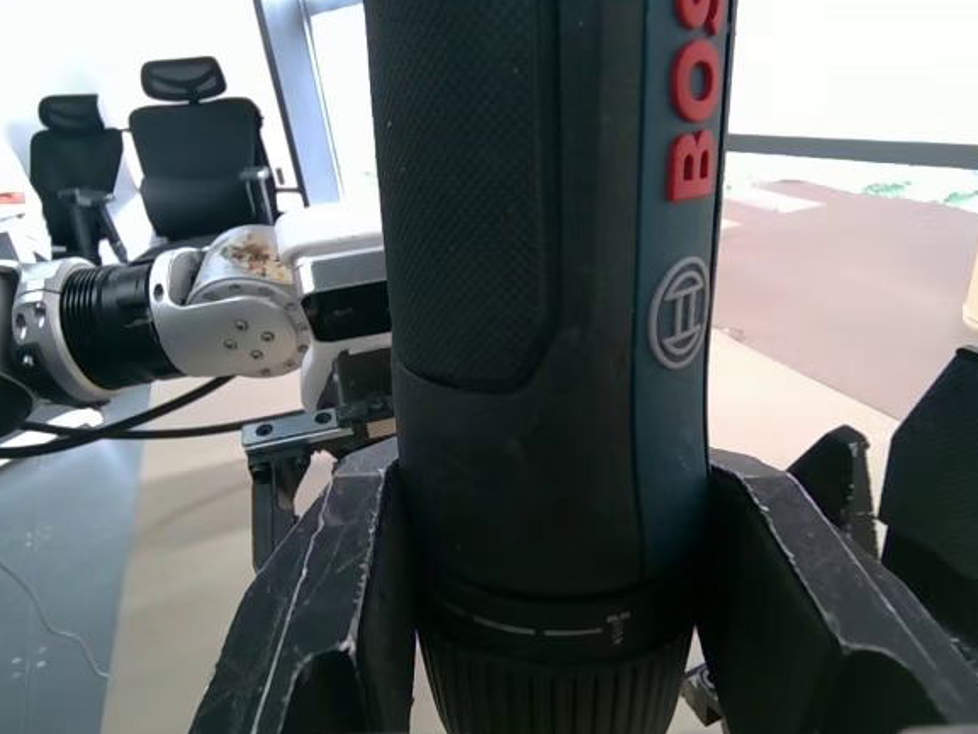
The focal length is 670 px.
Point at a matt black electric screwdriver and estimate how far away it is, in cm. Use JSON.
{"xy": [552, 112], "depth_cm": 5.7}
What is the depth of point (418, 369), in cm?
7.2
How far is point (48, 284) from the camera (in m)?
0.286
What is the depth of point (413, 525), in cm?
8.1
